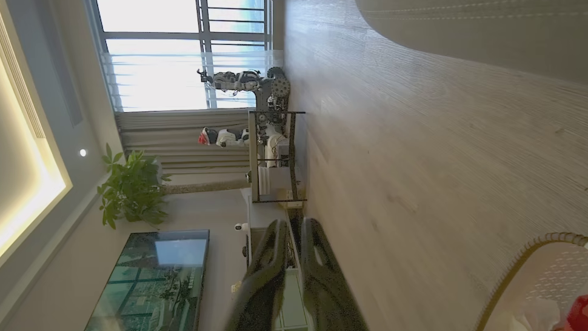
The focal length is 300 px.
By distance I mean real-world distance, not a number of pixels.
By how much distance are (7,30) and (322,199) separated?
124.42 inches

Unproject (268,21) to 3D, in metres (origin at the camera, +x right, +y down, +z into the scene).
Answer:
(-0.305, -1.731, 3.676)

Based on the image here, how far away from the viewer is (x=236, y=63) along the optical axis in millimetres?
3818

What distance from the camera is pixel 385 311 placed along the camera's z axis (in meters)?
1.13

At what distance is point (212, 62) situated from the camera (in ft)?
12.40

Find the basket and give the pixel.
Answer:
[517,264]

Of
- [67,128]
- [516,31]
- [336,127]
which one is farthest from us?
[67,128]

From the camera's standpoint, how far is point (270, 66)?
3.75 meters

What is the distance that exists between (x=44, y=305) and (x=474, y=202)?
3.28 meters

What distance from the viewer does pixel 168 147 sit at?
392.8 cm

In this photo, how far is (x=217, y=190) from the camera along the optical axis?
3215 millimetres

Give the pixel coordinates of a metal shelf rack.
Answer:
[271,155]

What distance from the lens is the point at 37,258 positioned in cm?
280.6

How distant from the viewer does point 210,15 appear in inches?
146.15

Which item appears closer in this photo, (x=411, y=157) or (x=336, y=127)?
(x=411, y=157)

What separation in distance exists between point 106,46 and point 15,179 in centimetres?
184.7

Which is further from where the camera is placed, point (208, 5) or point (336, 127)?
point (208, 5)

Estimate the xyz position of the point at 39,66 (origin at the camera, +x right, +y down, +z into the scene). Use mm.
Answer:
(-2620, -1017, 3046)

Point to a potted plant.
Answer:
(133, 189)

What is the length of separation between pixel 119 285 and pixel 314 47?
8.205 feet
